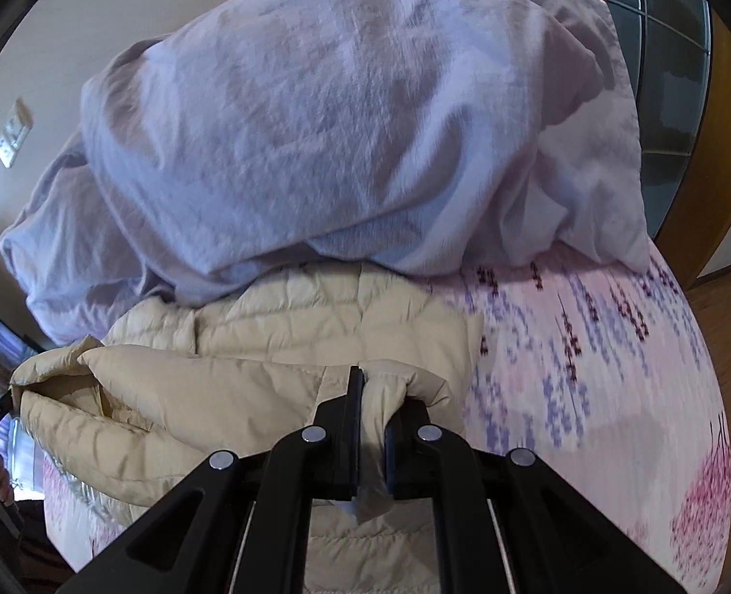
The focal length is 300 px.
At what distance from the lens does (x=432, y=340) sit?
0.25 metres

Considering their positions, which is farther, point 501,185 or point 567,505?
point 501,185

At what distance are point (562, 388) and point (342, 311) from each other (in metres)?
0.24

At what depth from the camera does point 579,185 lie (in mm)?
210

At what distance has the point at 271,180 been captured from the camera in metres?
0.24

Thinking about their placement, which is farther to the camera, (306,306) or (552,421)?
(306,306)

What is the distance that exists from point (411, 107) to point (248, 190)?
0.16 metres

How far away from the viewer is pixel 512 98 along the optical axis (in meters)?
0.16

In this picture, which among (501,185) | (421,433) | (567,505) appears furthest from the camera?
(501,185)

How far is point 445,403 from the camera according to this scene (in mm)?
112

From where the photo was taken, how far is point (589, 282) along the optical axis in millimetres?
273

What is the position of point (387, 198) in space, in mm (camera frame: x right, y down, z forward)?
(19, -85, 247)

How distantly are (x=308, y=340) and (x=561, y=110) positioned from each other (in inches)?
13.39

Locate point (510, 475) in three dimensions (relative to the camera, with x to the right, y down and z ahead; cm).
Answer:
(3.6, 4.5, 6.0)

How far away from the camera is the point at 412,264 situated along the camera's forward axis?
0.31 meters

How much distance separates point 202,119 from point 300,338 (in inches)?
9.30

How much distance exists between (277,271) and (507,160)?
274 mm

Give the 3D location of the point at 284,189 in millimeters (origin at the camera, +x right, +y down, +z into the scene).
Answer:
(-73, -96, 249)

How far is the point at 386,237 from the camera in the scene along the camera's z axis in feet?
0.98

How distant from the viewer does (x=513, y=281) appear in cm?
30.7

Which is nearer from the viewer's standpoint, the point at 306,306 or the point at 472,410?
the point at 472,410

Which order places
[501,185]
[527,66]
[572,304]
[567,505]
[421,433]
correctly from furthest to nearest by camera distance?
[572,304] > [501,185] > [527,66] > [421,433] > [567,505]

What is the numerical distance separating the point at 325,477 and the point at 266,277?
0.31 metres
